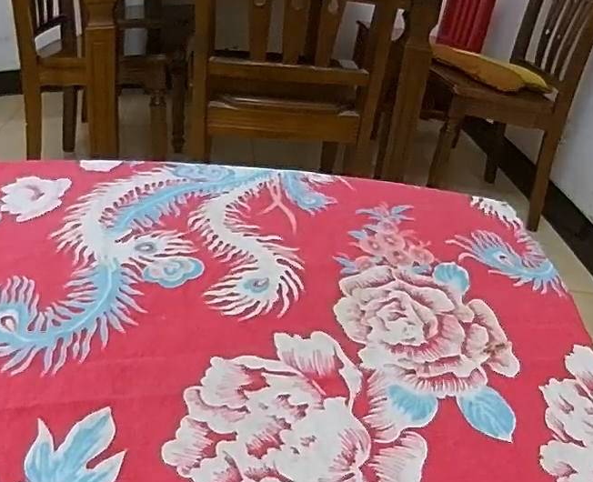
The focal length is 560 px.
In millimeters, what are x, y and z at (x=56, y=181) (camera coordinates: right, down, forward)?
(-199, -57, 443)

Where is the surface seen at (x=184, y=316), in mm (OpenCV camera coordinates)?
(-64, 42, 313)

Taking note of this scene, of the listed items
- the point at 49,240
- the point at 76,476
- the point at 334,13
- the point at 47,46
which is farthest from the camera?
the point at 47,46

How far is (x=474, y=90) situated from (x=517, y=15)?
2.454 ft

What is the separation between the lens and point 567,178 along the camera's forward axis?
5.697ft

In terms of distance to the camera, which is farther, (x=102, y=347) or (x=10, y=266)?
(x=10, y=266)

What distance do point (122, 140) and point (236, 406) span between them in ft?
5.92

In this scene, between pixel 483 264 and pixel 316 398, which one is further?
pixel 483 264

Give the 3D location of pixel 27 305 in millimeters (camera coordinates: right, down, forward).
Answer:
(-159, 32, 305)

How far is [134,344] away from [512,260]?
0.976 feet

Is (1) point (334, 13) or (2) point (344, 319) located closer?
(2) point (344, 319)

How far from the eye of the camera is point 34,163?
0.47m

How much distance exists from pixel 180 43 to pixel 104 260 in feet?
4.68

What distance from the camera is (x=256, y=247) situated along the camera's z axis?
0.38 m

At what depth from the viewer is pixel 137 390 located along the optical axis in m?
0.26

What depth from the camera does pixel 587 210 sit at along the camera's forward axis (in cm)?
162.7

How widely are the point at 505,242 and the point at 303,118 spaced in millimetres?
735

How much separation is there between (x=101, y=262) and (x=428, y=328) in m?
0.21

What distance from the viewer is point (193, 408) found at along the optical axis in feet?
0.84

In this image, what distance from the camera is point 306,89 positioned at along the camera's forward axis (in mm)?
1125

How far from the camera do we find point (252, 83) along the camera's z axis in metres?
1.10

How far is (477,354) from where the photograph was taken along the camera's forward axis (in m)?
0.32

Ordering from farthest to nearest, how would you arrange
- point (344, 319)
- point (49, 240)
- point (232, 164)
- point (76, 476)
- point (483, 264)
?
point (232, 164) > point (483, 264) > point (49, 240) > point (344, 319) > point (76, 476)
